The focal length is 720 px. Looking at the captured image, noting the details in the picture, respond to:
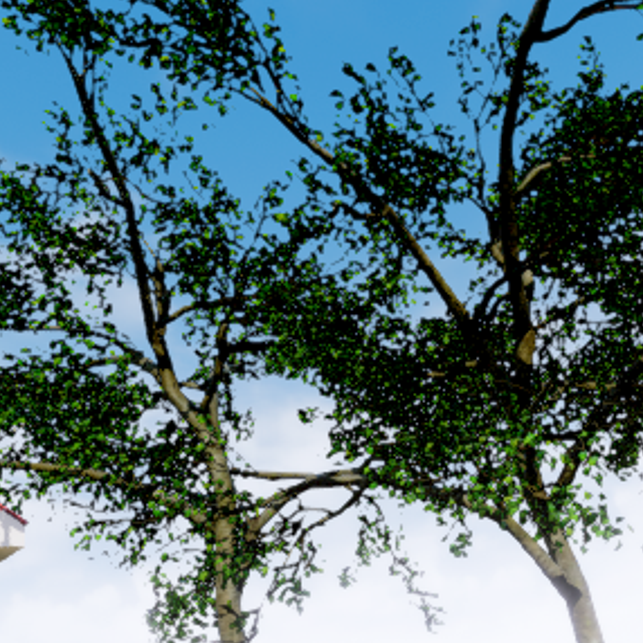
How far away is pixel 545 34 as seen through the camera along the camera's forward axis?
47.2 feet

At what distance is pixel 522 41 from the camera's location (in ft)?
48.9

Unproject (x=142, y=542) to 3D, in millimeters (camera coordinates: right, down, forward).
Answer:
(-3911, 5162, 16884)

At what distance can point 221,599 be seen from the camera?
85.8 feet

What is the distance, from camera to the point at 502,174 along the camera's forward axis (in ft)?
53.9

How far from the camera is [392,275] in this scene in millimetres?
27900

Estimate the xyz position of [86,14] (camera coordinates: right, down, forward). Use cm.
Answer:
(-402, -542, 1555)

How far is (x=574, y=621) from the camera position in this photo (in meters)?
14.7

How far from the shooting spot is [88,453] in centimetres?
1648

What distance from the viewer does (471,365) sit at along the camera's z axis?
19.8 metres

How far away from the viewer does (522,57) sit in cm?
1504
